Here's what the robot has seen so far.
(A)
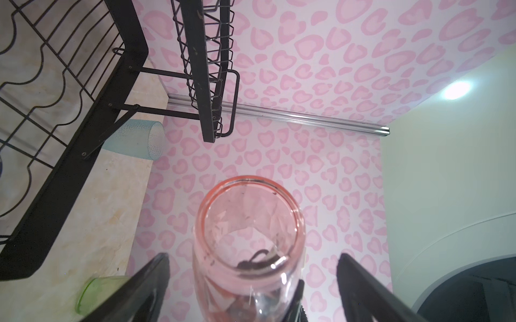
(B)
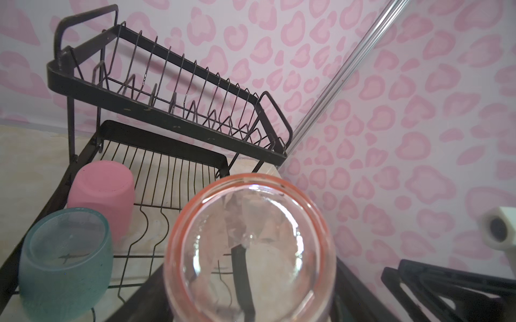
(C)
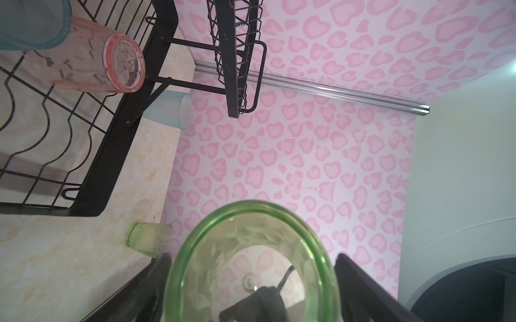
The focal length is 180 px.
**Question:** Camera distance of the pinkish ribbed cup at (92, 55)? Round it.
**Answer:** Roughly 0.20 metres

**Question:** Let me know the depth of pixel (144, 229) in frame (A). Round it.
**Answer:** Roughly 0.63 metres

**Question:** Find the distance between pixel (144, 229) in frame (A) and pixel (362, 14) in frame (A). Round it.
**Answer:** Roughly 0.85 metres

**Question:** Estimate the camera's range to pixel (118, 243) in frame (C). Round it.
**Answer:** Roughly 0.45 metres

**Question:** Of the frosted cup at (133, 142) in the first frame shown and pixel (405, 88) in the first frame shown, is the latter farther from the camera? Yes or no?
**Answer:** Yes

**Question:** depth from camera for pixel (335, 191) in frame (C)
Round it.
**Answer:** Roughly 0.73 metres

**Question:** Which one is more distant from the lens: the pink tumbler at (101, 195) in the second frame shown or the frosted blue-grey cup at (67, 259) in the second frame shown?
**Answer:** The pink tumbler

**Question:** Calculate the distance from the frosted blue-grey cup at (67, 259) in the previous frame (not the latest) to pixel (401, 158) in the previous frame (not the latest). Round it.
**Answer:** Roughly 0.66 metres

